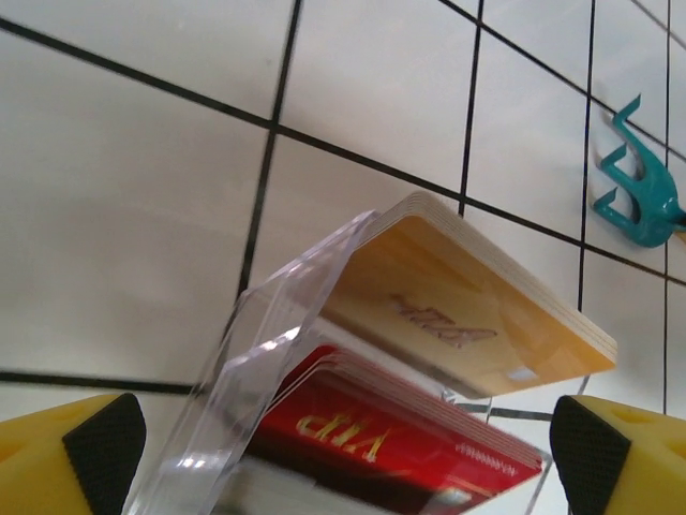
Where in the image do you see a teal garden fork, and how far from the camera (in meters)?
(643, 177), 0.283 meters

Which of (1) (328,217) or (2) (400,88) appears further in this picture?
(2) (400,88)

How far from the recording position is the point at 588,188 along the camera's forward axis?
0.863ft

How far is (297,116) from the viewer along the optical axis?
169 mm

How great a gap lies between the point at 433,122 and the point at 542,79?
97 mm

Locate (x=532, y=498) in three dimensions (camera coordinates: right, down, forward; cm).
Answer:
(9.8, 12.2, 21.5)

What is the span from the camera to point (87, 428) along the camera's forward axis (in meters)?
0.07

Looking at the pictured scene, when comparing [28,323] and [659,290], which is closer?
[28,323]

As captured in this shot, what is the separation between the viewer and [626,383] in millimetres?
264

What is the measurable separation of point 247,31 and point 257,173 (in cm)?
5.5

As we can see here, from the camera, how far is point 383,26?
19.4 centimetres

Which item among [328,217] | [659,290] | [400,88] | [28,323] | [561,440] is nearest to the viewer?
[561,440]

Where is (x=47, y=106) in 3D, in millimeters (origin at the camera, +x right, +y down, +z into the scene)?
(-90, -47, 128)

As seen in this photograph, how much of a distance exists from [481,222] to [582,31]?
16.9cm

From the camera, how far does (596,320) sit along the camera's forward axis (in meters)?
0.26

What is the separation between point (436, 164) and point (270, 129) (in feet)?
0.27

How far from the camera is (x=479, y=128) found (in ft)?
0.72

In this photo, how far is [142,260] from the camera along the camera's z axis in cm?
13.7
